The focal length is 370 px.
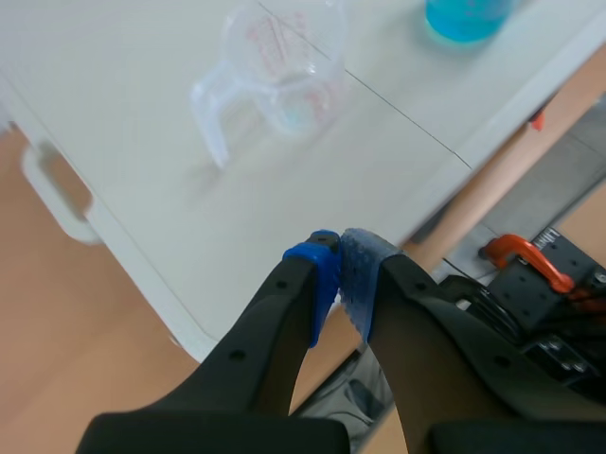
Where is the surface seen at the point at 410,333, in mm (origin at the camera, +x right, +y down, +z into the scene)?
(25, 23, 88)

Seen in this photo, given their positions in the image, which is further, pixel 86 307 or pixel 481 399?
pixel 86 307

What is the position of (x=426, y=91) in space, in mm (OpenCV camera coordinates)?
(109, -130, 334)

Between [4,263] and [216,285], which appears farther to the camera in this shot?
[4,263]

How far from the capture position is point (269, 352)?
7.1cm

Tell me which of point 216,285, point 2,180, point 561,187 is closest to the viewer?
point 216,285

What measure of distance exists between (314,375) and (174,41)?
434 mm

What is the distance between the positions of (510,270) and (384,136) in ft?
0.91

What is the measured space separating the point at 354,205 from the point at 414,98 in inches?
4.52

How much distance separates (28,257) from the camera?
0.59 metres

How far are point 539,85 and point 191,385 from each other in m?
0.37

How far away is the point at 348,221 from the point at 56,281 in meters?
0.51

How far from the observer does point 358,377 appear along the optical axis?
1105mm

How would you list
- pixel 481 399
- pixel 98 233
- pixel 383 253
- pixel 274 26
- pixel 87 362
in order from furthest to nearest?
pixel 87 362, pixel 274 26, pixel 98 233, pixel 383 253, pixel 481 399

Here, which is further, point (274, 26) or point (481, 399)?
point (274, 26)

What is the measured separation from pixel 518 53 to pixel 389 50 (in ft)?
0.37

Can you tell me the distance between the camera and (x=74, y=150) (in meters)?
0.37

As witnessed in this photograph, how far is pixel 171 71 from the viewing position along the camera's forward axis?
0.38 metres

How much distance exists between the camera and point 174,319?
0.999 feet

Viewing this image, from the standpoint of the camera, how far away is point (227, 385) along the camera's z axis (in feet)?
0.21

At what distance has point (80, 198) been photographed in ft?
1.19

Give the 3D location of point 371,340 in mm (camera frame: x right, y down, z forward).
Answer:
(20, 32, 114)

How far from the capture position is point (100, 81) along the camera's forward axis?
392 mm
